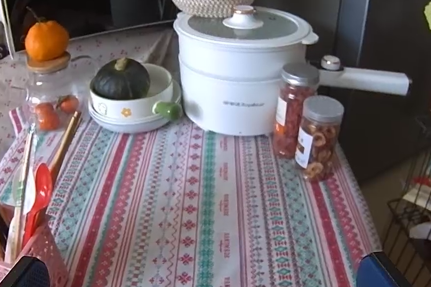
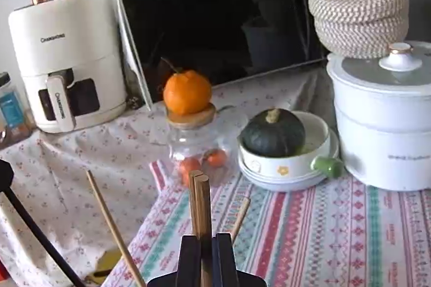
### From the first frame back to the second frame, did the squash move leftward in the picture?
No

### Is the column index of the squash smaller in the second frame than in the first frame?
No

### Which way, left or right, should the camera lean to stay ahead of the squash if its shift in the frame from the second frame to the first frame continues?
Left

